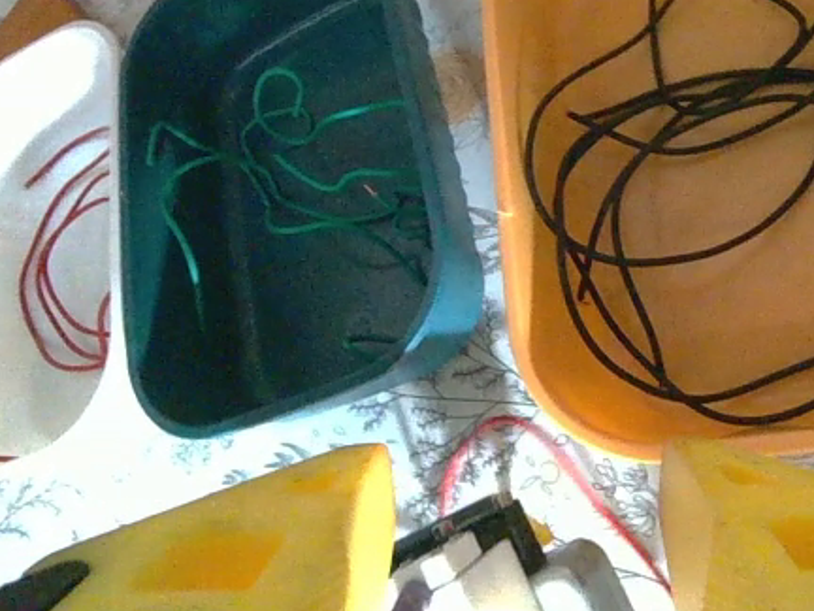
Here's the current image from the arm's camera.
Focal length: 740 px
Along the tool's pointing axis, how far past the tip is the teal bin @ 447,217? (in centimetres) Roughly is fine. 19
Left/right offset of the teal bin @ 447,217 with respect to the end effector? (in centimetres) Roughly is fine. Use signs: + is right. -3
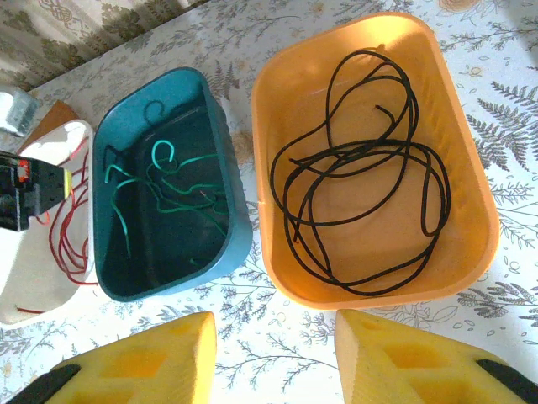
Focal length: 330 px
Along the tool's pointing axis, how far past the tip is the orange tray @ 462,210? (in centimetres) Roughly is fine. 16
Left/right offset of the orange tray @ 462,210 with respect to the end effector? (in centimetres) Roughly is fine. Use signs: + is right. +15
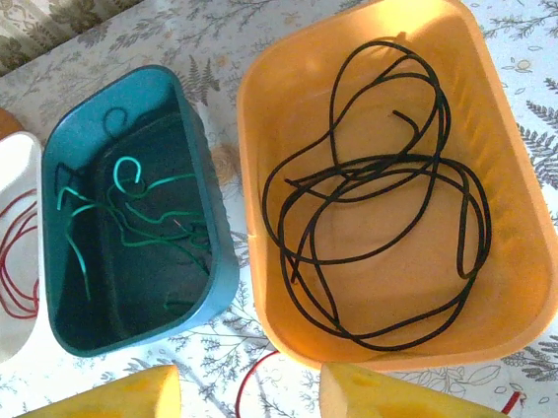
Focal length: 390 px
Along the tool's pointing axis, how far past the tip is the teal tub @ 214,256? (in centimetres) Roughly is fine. 16
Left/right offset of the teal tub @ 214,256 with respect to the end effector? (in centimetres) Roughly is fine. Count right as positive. -2
